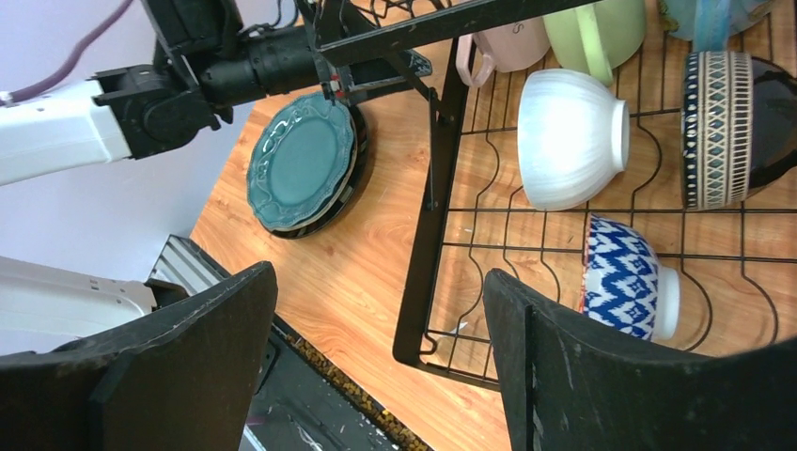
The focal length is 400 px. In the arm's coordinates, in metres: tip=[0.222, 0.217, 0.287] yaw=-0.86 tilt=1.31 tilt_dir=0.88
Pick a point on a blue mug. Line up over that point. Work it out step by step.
Blue mug: pixel (715, 18)
Going straight down, the gripper lands at: (550, 337)
Gap right in the picture ~ 0.158 m
Gap up in the picture ~ 0.187 m
Picture right, in the arm's axes = (cos(yaw), sin(yaw)) = (cos(-0.86), sin(-0.86)) = (0.652, -0.758)
Picture up, in the arm's axes = (-sin(yaw), cos(yaw)) = (0.758, 0.652)
Move = gap right * picture right + gap up * picture up = 0.158 * (0.652, -0.758) + 0.187 * (0.758, 0.652) = (0.245, 0.002) m
Goal = tip + move = (0.222, 0.217) + (0.245, 0.002) = (0.467, 0.219) m
Length of the move = sqrt(0.245**2 + 0.002**2) = 0.245 m
Lined up before moving (within 0.02 m)? 0.245 >= 0.02, so no
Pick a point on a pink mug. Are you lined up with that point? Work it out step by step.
Pink mug: pixel (513, 44)
Going straight down, the gripper lands at: (550, 337)
Gap right in the picture ~ 0.019 m (measured in the arm's xy plane; from this camera angle, the point appears left of the landing spot)
Gap up in the picture ~ 0.275 m
Picture right, in the arm's axes = (cos(yaw), sin(yaw)) = (cos(-0.86), sin(-0.86)) = (0.652, -0.758)
Picture up, in the arm's axes = (-sin(yaw), cos(yaw)) = (0.758, 0.652)
Move = gap right * picture right + gap up * picture up = 0.019 * (0.652, -0.758) + 0.275 * (0.758, 0.652) = (0.221, 0.165) m
Goal = tip + move = (0.222, 0.217) + (0.221, 0.165) = (0.443, 0.382) m
Length of the move = sqrt(0.221**2 + 0.165**2) = 0.276 m
Lined up (within 0.02 m)? 0.276 >= 0.02, so no
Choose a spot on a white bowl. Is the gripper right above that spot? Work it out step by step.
White bowl: pixel (573, 129)
Going straight down, the gripper lands at: (550, 337)
Gap right in the picture ~ 0.061 m
Gap up in the picture ~ 0.129 m
Picture right, in the arm's axes = (cos(yaw), sin(yaw)) = (cos(-0.86), sin(-0.86)) = (0.652, -0.758)
Picture up, in the arm's axes = (-sin(yaw), cos(yaw)) = (0.758, 0.652)
Move = gap right * picture right + gap up * picture up = 0.061 * (0.652, -0.758) + 0.129 * (0.758, 0.652) = (0.138, 0.038) m
Goal = tip + move = (0.222, 0.217) + (0.138, 0.038) = (0.360, 0.255) m
Length of the move = sqrt(0.138**2 + 0.038**2) = 0.143 m
Lined up (within 0.02 m)? 0.143 >= 0.02, so no
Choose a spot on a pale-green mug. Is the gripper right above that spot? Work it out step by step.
Pale-green mug: pixel (596, 30)
Going straight down, the gripper lands at: (550, 337)
Gap right in the picture ~ 0.090 m
Gap up in the picture ~ 0.209 m
Picture right, in the arm's axes = (cos(yaw), sin(yaw)) = (cos(-0.86), sin(-0.86)) = (0.652, -0.758)
Picture up, in the arm's axes = (-sin(yaw), cos(yaw)) = (0.758, 0.652)
Move = gap right * picture right + gap up * picture up = 0.090 * (0.652, -0.758) + 0.209 * (0.758, 0.652) = (0.217, 0.068) m
Goal = tip + move = (0.222, 0.217) + (0.217, 0.068) = (0.439, 0.285) m
Length of the move = sqrt(0.217**2 + 0.068**2) = 0.227 m
Lined up (within 0.02 m)? 0.227 >= 0.02, so no
